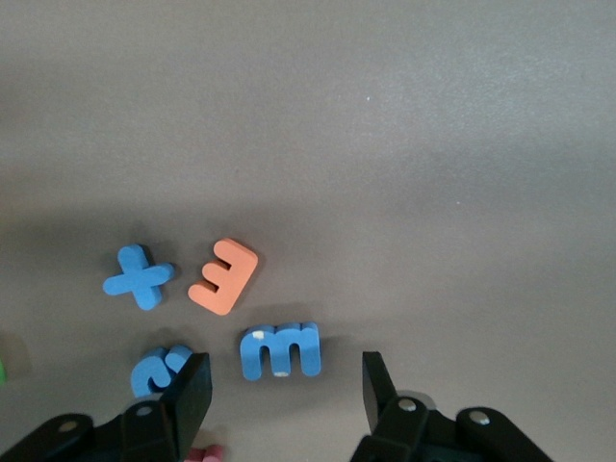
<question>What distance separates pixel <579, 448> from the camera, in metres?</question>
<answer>about 0.188 metres</answer>
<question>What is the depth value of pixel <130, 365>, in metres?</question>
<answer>about 0.179 metres</answer>
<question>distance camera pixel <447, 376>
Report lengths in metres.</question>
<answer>about 0.181 metres</answer>
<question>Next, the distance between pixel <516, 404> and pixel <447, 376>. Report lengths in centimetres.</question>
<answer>about 3.9 centimetres</answer>
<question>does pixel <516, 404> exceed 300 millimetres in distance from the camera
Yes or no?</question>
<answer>no</answer>
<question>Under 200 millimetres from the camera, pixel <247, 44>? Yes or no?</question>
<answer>yes</answer>
